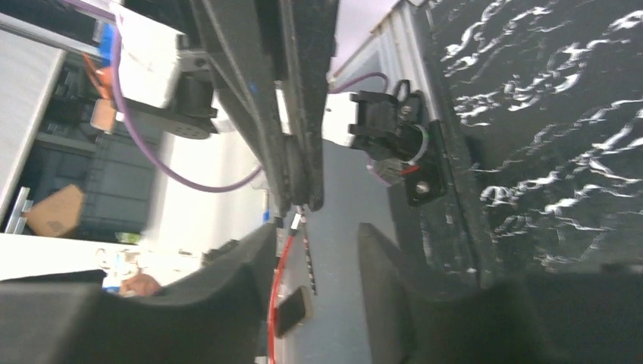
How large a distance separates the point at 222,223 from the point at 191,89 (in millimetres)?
2003

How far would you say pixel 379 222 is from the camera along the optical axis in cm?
58.7

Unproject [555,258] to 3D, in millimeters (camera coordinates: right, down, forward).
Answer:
(253, 79, 353)

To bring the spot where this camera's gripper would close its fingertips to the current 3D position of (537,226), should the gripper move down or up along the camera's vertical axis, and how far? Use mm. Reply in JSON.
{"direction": "down", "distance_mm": 30}

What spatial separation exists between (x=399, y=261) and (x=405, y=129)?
1.431 ft

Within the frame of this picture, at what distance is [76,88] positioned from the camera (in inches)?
100.86

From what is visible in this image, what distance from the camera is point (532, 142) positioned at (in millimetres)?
397

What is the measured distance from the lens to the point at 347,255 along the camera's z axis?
25.34 inches

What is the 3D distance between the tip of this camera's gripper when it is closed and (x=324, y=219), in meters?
0.590

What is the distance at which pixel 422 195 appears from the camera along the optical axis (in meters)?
0.518

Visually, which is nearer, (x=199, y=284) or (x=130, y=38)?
(x=199, y=284)

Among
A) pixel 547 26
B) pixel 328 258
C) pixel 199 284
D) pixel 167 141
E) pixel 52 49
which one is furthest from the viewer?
pixel 52 49

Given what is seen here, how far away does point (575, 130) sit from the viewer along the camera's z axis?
362 mm

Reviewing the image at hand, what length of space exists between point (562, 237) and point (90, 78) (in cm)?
317.6

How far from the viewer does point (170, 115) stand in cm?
42.8

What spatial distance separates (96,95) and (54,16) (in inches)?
86.51

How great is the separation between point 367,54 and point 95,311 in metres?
0.768

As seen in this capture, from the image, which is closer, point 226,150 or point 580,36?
point 580,36

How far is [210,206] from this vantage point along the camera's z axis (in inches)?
91.20

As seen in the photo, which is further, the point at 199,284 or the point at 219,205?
the point at 219,205

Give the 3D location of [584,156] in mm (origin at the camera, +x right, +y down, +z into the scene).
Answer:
(283, -31, 350)

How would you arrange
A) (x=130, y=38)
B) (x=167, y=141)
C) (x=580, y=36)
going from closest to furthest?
(x=130, y=38), (x=580, y=36), (x=167, y=141)

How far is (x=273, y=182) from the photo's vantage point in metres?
0.127

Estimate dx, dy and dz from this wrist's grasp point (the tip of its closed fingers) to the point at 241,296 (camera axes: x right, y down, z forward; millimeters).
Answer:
(-11, 8, -73)

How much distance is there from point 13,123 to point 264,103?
3.104 meters

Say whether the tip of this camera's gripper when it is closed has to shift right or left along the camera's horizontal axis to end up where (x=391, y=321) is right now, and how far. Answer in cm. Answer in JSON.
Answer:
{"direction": "right", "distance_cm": 2.2}

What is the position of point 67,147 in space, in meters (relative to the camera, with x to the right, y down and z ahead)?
(-1.902, -0.282, 2.425)
